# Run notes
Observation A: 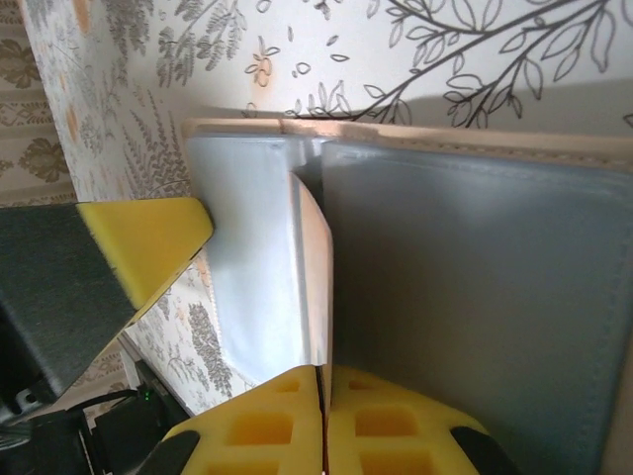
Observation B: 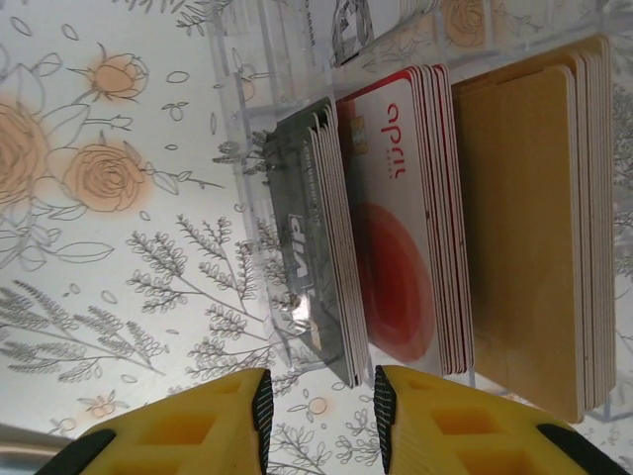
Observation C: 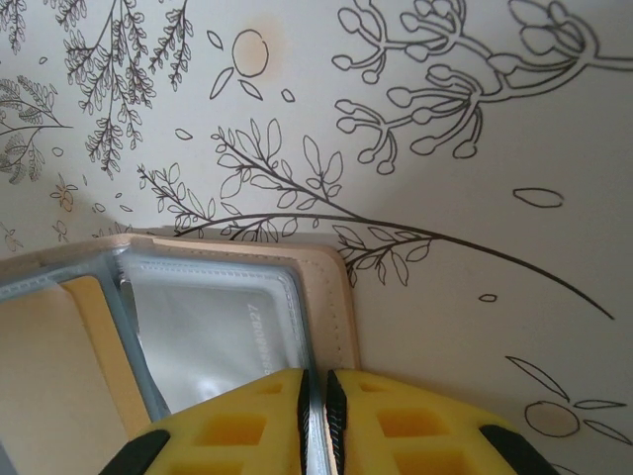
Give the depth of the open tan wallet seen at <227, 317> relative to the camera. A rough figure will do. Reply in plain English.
The distance between the lens and the open tan wallet seen at <227, 317> is 10 cm.
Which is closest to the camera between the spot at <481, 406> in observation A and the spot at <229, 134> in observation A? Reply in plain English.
The nearer to the camera, of the spot at <481, 406> in observation A and the spot at <229, 134> in observation A, is the spot at <481, 406> in observation A.
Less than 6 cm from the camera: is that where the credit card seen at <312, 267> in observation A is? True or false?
false
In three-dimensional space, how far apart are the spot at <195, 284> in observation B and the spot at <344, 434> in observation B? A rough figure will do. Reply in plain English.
The Euclidean distance from the spot at <195, 284> in observation B to the spot at <344, 434> in observation B measures 11 cm.
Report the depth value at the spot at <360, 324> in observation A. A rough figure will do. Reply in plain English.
The spot at <360, 324> in observation A appears at a camera distance of 10 cm.
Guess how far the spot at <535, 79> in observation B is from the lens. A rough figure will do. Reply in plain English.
Relative to the camera, the spot at <535, 79> in observation B sits at a depth of 9 cm.
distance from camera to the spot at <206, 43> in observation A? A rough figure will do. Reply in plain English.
The estimated depth of the spot at <206, 43> in observation A from the camera is 14 cm.
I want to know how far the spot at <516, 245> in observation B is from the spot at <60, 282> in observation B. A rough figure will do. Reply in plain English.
Straight-line distance, the spot at <516, 245> in observation B to the spot at <60, 282> in observation B: 16 cm.
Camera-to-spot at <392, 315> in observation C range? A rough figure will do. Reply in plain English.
The spot at <392, 315> in observation C is at a depth of 8 cm.
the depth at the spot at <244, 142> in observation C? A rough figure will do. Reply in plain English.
The distance between the lens and the spot at <244, 142> in observation C is 8 cm.
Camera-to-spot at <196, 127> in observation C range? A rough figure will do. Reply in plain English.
Relative to the camera, the spot at <196, 127> in observation C sits at a depth of 9 cm.
